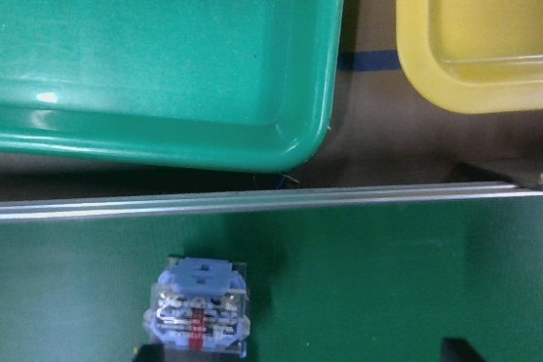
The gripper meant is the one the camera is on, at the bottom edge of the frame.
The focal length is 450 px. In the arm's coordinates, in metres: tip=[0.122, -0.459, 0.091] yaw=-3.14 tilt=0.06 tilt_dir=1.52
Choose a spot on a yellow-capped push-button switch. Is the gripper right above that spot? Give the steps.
Yellow-capped push-button switch: pixel (197, 315)
Spot straight below the gripper: (296, 322)
Error right in the image ≈ -0.037 m
Error up in the image ≈ 0.014 m
Image right, in the arm's axes = (cos(yaw), sin(yaw)) = (cos(-3.14), sin(-3.14)) = (-1.000, -0.002)
Image up, in the arm's axes = (-sin(yaw), cos(yaw)) = (0.002, -1.000)
Move = error right × image right + error up × image up = -0.037 × (-1.000, -0.002) + 0.014 × (0.002, -1.000) = (0.037, -0.014) m
New position = tip + move = (0.122, -0.459) + (0.037, -0.014) = (0.159, -0.473) m
Length of the move = √(0.037² + (-0.014)²) = 0.040 m
Lined up (within 0.02 m)? 0.040 ≥ 0.02, so no
